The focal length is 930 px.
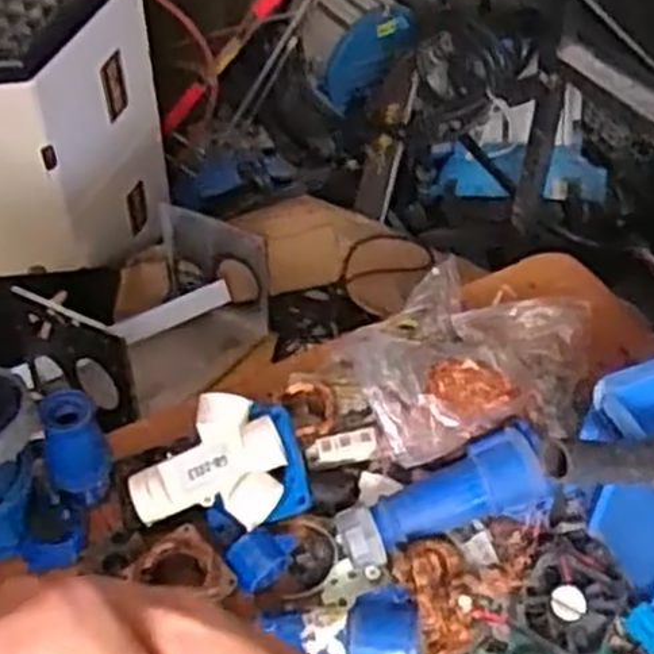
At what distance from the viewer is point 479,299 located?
117.7cm

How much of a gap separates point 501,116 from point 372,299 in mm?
466

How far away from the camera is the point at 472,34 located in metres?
1.635

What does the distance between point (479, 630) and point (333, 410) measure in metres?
0.260

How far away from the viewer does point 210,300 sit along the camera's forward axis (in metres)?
1.484

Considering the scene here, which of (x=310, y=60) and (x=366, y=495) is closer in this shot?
(x=366, y=495)

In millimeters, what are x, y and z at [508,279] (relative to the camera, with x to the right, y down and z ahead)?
(234, -63, 1191)

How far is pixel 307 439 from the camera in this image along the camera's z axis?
38.60 inches

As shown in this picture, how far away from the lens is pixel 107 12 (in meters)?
1.227

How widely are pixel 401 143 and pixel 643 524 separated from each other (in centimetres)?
105.7

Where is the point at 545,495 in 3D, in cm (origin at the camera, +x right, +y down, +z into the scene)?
(20.7, 15.7, 89.9)

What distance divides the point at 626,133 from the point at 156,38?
0.979m

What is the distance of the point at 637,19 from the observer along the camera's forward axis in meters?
1.069

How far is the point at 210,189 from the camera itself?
1.814 metres

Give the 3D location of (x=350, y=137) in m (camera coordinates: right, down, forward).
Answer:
(0.059, -0.471, 2.272)

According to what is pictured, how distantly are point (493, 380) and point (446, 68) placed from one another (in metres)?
0.998

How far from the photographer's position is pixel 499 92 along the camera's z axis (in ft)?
5.502

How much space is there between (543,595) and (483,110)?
41.97 inches

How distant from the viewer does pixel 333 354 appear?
111.9 cm
